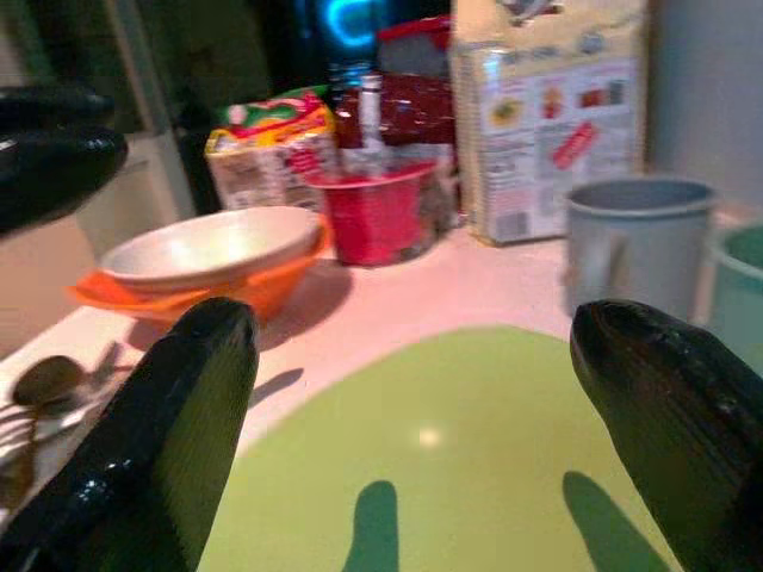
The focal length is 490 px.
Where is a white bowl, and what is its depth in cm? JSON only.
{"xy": [152, 265], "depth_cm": 40.1}
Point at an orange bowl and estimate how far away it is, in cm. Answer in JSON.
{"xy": [266, 291], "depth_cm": 33.2}
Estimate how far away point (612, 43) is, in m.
0.381
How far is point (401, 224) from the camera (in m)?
0.436
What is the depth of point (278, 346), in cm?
33.7
